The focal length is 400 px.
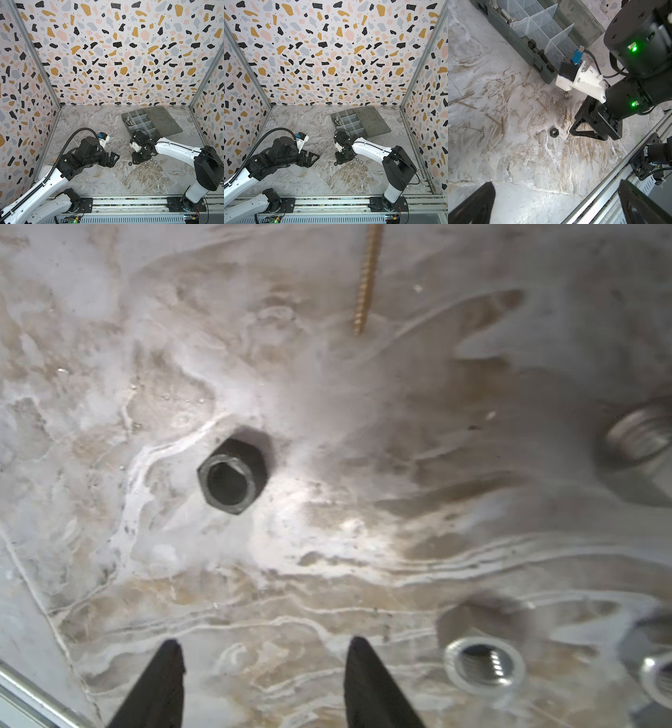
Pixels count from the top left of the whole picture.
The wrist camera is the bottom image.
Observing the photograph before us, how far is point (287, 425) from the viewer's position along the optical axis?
0.431ft

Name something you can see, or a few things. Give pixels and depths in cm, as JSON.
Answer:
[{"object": "small black hexagonal metal nut", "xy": [231, 477], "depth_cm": 13.1}, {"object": "marble worktop", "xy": [12, 326], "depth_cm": 12.6}]

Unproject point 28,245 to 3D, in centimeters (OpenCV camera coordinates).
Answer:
(-10.5, -7.4, 11.5)

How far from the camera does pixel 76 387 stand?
0.133m

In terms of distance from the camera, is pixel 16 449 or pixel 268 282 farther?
pixel 16 449

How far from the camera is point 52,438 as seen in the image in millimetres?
143

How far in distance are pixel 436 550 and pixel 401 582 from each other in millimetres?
17

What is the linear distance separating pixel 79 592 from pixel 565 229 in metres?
0.216

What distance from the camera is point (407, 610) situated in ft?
0.505

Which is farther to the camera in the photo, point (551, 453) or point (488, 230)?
point (551, 453)

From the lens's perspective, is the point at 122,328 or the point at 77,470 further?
the point at 77,470

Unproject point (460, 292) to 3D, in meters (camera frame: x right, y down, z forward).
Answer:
(0.033, -0.047, 0.112)

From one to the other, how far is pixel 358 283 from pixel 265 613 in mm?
119

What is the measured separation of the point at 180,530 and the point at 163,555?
1.5 cm

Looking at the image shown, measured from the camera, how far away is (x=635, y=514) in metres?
0.132

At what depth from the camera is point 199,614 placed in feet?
0.549

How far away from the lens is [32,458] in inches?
5.80

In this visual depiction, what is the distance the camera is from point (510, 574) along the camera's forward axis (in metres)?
0.144
